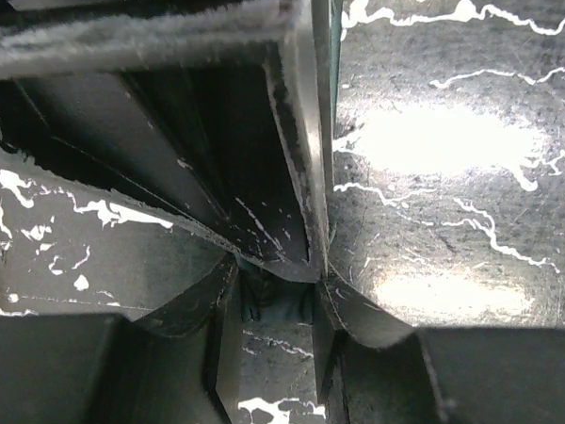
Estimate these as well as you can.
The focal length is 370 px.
what is distance of the point at <39, 306> to the camera
(in cm)
~17.1 cm.

Give me the direct distance from the point at <64, 253> to the point at <39, 306>. (in cm)
~3.0 cm.

Tell me: the point at <64, 253> or the point at <345, 105>, which is nearer the camera?
The point at <345, 105>.

What depth would a depth sensor at the camera report for the point at <349, 85> in cm?
~14.2 cm.

From the camera, how far is the point at <481, 250> in cm?
~14.5 cm.

Along the viewing direction, how far away is the point at <556, 116> in cm?
~13.5 cm.

What's the camera depth reading for the point at <439, 257> in cm?
~14.8 cm.

